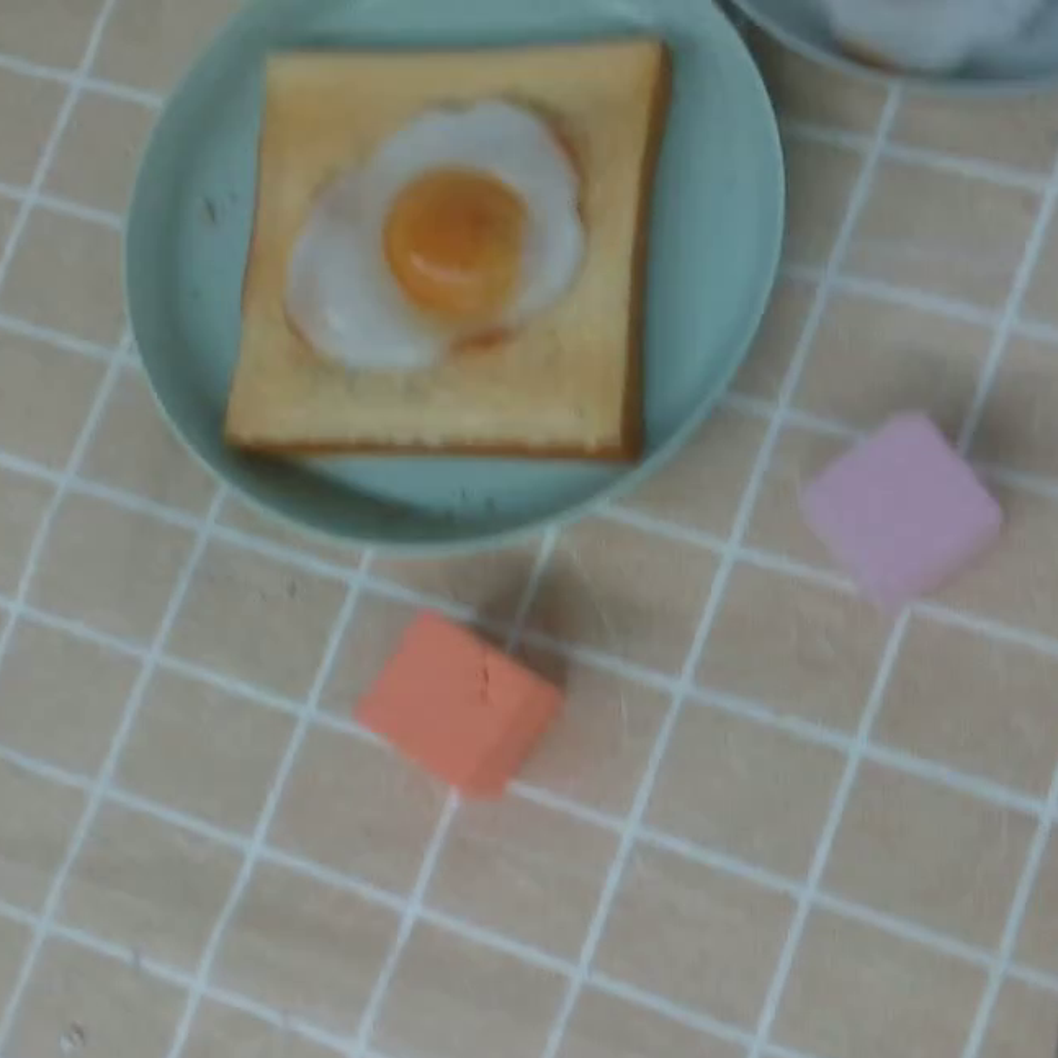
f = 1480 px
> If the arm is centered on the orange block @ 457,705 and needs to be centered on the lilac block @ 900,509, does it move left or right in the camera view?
Right.
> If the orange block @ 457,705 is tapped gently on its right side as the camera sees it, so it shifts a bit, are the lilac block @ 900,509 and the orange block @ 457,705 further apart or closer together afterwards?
Further apart.
